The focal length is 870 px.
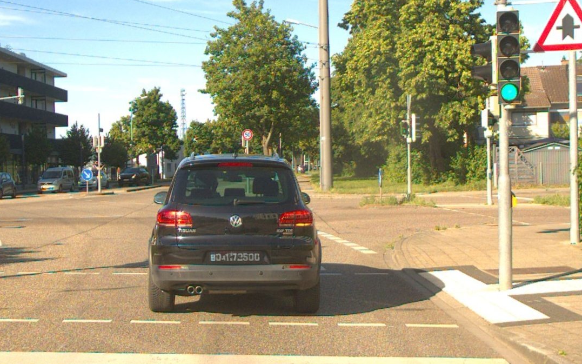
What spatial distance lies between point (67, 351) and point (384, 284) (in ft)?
17.9

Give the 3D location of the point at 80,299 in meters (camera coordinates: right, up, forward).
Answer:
(-2.45, -1.31, 10.06)

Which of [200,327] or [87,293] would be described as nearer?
[200,327]

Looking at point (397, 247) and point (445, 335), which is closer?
point (445, 335)

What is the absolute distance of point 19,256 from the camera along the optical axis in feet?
49.2

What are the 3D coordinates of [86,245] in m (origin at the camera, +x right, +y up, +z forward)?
(-4.01, -1.19, 17.00)

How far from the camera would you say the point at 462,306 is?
9.90m

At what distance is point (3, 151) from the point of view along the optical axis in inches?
2620

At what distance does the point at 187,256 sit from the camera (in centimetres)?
850

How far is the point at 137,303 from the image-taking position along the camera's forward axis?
9.89m

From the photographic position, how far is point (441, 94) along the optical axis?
4013 cm

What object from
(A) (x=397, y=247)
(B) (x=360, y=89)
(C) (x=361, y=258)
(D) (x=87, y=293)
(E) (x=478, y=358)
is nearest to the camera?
(E) (x=478, y=358)

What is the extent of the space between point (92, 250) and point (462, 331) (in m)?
9.34

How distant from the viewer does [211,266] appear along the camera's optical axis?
334 inches

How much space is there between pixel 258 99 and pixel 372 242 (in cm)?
4114

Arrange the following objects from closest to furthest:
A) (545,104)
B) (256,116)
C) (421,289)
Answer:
1. (421,289)
2. (256,116)
3. (545,104)

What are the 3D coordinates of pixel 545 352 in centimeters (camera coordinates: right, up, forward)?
(203, -130, 708)

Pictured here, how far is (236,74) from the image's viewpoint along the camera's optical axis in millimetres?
57165

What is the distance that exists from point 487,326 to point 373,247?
7891 millimetres

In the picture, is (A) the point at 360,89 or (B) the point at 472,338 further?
(A) the point at 360,89

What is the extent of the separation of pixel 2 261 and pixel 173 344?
7425mm

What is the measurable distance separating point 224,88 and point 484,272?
47206 millimetres

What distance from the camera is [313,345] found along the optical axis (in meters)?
7.68
